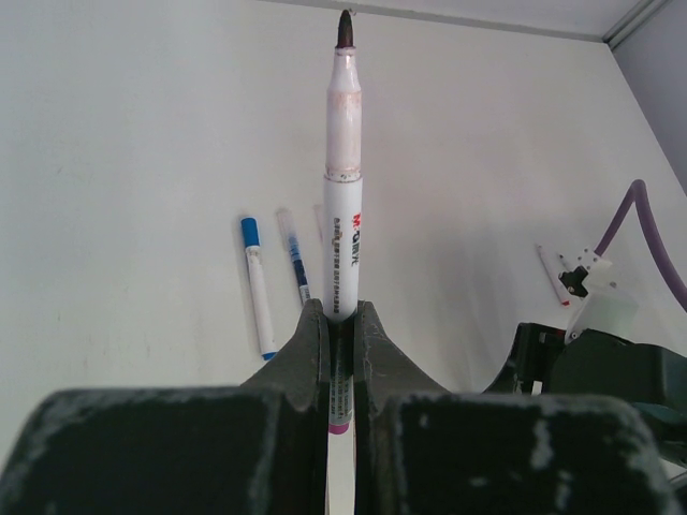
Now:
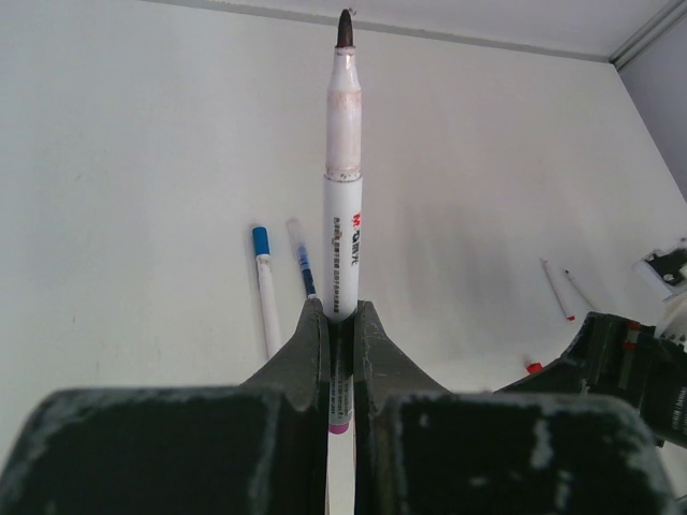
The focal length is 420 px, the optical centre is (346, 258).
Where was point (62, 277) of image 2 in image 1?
[46, 274]
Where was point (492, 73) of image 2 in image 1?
[484, 55]
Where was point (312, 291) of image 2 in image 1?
[304, 282]
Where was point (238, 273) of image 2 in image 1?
[228, 265]
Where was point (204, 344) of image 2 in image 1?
[194, 339]
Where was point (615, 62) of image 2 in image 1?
[609, 42]
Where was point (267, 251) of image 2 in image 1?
[257, 242]
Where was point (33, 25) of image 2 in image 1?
[4, 9]
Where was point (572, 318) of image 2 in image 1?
[566, 303]
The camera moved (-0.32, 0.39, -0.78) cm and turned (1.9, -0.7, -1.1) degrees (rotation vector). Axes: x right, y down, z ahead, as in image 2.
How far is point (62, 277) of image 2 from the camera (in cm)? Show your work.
Match in image 1: (46, 274)
Lens distortion: small
Without the rotation = (46, 274) rotated by (-1.9, 0.7, 1.1) degrees = (53, 282)
Shift in x = 53 - 62 = -9 px, too small to triangulate
Depth by eye ≈ 37.3 cm
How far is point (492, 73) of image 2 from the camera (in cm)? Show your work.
Match in image 1: (484, 55)
Lens distortion: small
Without the rotation = (484, 55) rotated by (-1.9, 0.7, 1.1) degrees = (491, 74)
Shift in x = 491 - 492 = -1 px, too small to triangulate
Depth by eye ≈ 68.8 cm
